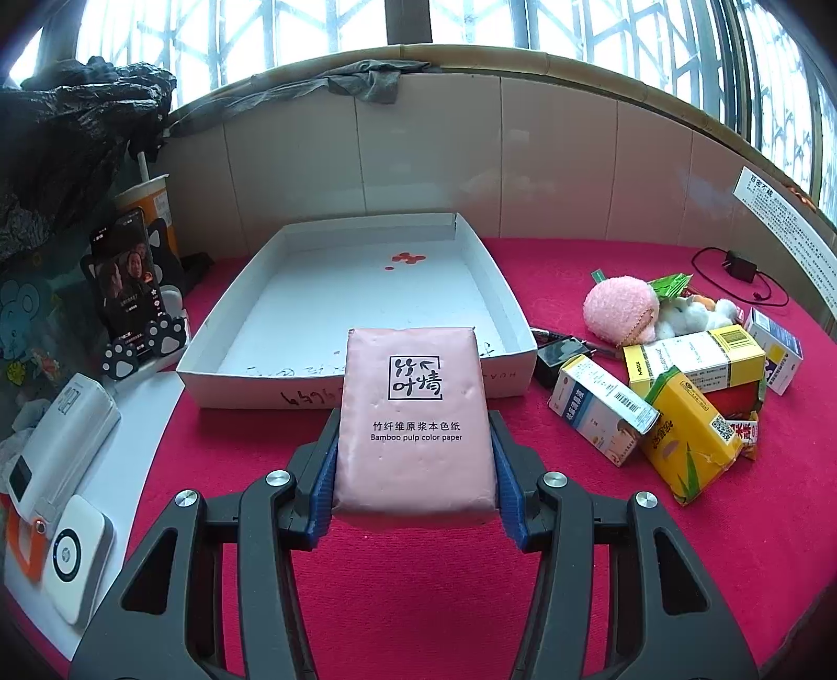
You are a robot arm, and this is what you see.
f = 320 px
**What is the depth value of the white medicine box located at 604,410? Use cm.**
16.0

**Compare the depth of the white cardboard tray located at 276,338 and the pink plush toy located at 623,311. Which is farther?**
white cardboard tray

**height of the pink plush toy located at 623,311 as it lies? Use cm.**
5.8

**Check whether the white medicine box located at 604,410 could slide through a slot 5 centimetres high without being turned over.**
yes

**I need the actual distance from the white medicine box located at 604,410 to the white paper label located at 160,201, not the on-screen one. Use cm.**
51.0

